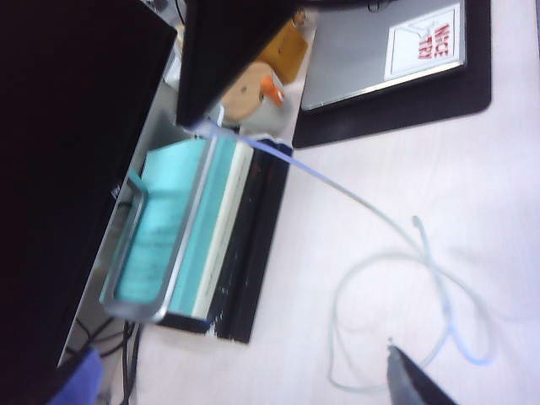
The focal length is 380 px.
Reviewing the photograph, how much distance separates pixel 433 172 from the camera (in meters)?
0.430

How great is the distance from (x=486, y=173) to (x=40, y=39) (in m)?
0.497

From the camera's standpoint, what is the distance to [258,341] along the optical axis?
0.481 metres

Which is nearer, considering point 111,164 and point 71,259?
point 71,259

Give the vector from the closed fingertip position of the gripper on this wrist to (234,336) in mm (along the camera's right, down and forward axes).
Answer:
(-44, 126, 379)

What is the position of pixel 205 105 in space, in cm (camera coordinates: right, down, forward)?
(-3.7, -5.1, 19.8)

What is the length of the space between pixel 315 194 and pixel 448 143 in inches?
6.87

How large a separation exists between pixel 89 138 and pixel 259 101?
0.231m

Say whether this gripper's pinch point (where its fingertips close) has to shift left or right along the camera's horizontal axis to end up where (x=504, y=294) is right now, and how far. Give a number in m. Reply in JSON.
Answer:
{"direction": "right", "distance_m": 0.210}

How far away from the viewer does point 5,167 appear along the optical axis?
0.384 metres

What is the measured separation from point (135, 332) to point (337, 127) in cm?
45.9

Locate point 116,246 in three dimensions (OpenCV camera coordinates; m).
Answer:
(-0.247, 0.066, 0.592)

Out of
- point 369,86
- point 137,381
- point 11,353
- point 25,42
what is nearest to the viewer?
point 11,353

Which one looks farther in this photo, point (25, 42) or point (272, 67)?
point (272, 67)

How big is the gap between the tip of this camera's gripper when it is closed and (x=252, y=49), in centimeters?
14.2

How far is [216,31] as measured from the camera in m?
0.183

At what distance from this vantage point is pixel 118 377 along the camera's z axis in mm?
614

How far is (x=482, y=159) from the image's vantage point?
40.3 cm

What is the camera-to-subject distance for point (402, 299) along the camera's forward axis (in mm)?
394

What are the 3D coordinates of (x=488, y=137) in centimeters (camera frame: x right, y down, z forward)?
(22.4, -7.0, 40.8)

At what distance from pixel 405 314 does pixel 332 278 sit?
3.78 inches

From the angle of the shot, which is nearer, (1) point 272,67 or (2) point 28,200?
(2) point 28,200

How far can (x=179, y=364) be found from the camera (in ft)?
1.797

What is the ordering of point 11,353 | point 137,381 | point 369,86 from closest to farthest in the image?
point 11,353 → point 369,86 → point 137,381

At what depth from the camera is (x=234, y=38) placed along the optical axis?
184 millimetres

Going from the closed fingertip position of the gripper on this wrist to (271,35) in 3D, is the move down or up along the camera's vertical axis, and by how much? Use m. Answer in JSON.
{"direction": "up", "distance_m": 0.117}

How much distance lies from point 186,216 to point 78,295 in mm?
153
